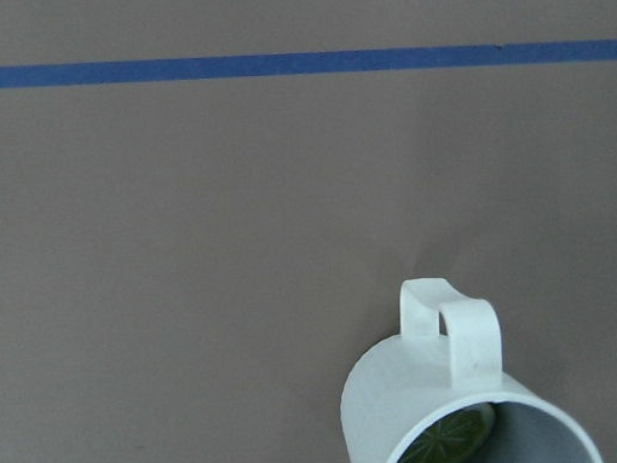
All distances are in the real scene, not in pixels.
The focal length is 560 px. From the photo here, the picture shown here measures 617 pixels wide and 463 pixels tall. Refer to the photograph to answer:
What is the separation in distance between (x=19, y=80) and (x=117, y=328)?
125mm

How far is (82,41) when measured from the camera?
25.8cm

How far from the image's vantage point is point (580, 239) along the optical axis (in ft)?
0.932

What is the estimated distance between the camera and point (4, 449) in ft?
0.879

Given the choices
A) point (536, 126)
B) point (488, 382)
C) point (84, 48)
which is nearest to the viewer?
point (488, 382)

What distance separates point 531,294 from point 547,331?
21 millimetres

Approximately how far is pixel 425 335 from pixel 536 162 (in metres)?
0.103

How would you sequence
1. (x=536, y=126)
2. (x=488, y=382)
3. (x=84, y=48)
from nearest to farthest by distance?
(x=488, y=382), (x=84, y=48), (x=536, y=126)

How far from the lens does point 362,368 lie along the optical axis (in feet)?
0.871

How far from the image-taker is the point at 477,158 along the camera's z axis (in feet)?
0.910

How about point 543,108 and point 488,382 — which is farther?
point 543,108

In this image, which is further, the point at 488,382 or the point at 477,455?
the point at 477,455

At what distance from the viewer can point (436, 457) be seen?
0.269 meters

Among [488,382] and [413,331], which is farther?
[413,331]

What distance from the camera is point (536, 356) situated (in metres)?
0.286

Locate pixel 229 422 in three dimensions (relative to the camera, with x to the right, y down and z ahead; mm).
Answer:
(-39, 95, 276)

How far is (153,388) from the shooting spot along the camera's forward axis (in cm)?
27.2

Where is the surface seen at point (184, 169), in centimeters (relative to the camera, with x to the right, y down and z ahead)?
(-5.9, -2.9, 26.6)

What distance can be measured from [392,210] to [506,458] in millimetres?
124

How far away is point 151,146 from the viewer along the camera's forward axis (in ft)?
0.867

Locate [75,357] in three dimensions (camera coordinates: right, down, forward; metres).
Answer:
(-0.113, 0.061, 0.268)

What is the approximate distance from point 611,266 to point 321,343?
0.150m

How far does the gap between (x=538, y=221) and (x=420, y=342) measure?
8.8 cm
